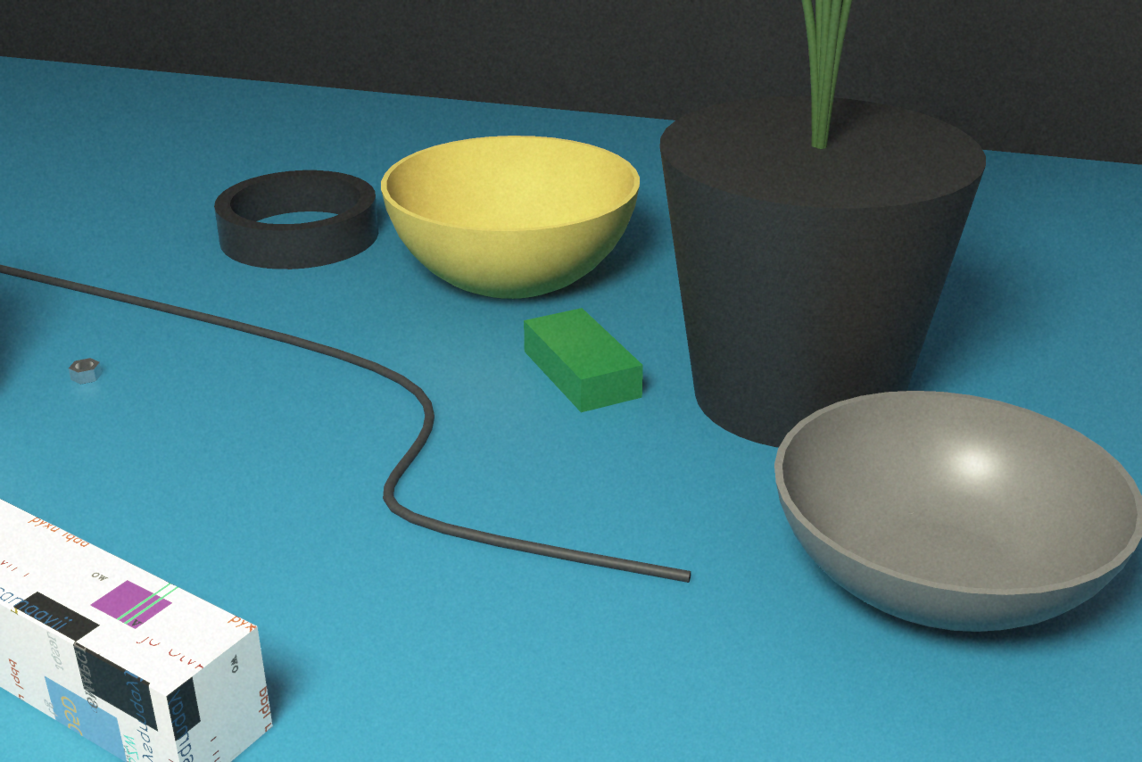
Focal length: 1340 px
* **camera depth of the bowl located at [956, 508]:** 553 mm
* **depth of the nut located at [85, 370]:** 652 mm
* **the block located at [583, 360] depth estimate:** 637 mm
* **viewer distance to the point at [44, 739]:** 448 mm
* **camera depth of the point at [885, 295]:** 552 mm
* **distance from camera to the point at [784, 467]:** 518 mm
* **greater camera distance (the point at [107, 561], the point at [1044, 464]):** the point at [1044, 464]
